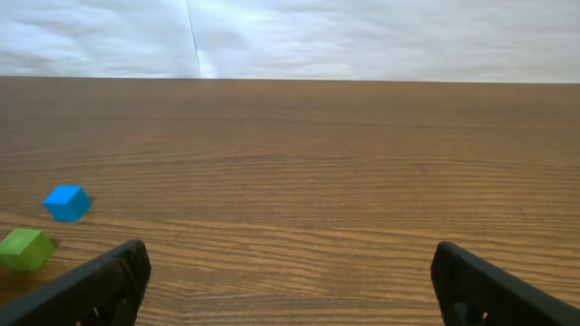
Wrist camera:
**Question:** If the robot turns its camera a little to the left, does the blue cube seen at (67, 203) move toward the middle of the view?
**Answer:** Yes

**Question:** If a grasp were aimed at the exact centre of this view, on which side of the gripper would the green cube seen at (27, 248) be, right or left?
**Answer:** Left

